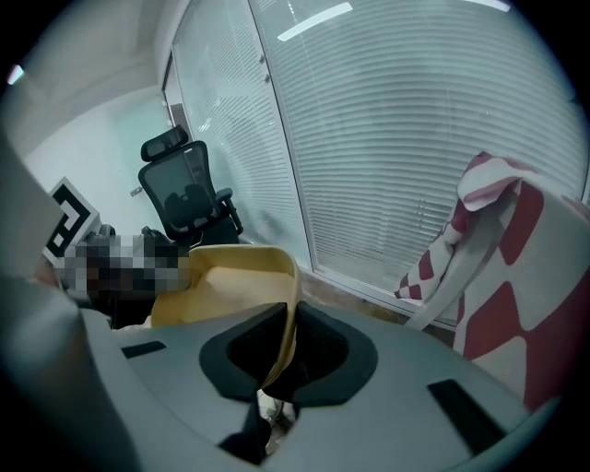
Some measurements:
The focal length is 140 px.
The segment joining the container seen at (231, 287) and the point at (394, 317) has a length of 31.9 inches.
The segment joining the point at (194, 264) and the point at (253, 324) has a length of 5.6 inches.
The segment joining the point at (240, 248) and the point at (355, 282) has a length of 29.6 inches.
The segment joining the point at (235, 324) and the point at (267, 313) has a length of 0.8 inches.
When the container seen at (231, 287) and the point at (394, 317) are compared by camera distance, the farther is the point at (394, 317).
